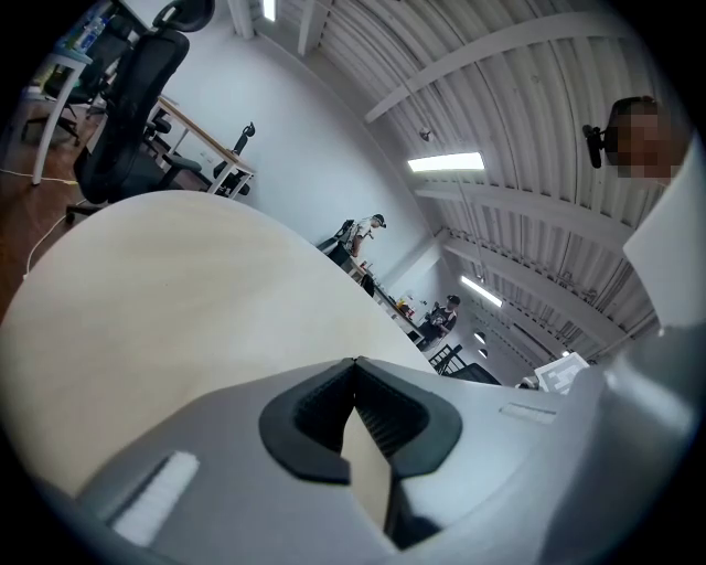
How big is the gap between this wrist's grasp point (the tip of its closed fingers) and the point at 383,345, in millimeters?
315

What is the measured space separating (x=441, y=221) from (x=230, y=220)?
4.568 metres

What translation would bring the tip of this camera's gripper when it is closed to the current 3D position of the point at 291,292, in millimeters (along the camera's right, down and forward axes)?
(-99, -32, 133)

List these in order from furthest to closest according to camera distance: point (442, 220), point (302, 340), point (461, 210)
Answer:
point (442, 220)
point (461, 210)
point (302, 340)

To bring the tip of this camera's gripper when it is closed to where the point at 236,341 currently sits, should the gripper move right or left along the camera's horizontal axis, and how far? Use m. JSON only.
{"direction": "left", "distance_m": 0.097}

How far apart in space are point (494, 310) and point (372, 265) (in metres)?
3.984

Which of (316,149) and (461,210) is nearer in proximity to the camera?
(316,149)

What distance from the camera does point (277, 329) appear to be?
0.522 ft

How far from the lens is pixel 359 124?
2.332 metres

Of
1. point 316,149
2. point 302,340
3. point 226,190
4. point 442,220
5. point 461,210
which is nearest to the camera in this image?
point 302,340

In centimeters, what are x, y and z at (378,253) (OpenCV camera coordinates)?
(61.3, -58.9, 372.7)

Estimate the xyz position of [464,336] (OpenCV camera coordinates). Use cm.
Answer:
(352.7, 178.5, 446.2)

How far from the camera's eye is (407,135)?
2.318m

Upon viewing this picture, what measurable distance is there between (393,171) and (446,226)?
2.008 m

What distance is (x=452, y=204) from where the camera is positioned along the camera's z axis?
2.972 meters

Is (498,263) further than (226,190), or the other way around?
(498,263)

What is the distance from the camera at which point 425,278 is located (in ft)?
14.510

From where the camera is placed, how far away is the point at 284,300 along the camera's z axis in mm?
210

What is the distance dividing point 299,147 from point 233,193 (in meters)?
1.409

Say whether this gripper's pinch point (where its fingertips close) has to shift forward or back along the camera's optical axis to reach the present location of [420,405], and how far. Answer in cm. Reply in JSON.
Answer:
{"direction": "back", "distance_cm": 4.9}

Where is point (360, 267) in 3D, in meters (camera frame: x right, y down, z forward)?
(0.135, -0.190, 2.732)

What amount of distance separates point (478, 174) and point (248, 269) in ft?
10.029

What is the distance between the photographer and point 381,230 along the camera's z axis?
11.404 feet

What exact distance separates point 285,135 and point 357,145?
1.274m

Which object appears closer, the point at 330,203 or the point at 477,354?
the point at 330,203

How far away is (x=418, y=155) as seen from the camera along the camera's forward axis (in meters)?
2.565

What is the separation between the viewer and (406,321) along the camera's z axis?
7.410 ft
